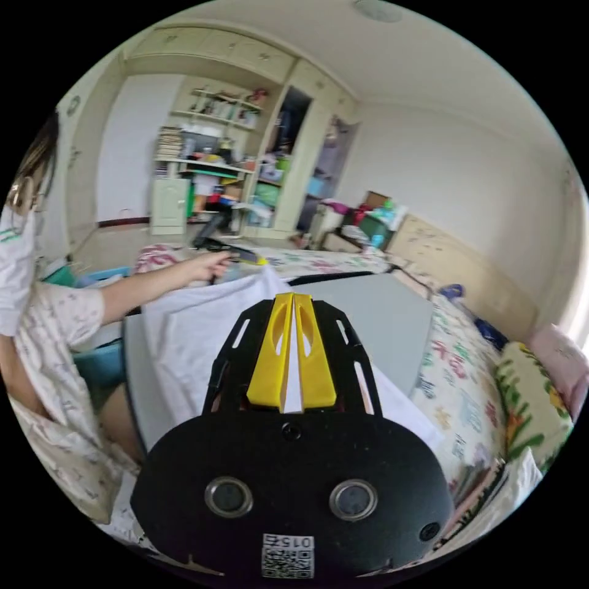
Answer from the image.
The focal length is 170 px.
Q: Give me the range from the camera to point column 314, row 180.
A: approximately 10.2 ft
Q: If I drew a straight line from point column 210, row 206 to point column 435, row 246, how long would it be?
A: approximately 12.6 ft
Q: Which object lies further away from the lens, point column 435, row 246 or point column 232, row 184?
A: point column 232, row 184
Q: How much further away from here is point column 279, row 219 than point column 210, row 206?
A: approximately 1.7 ft
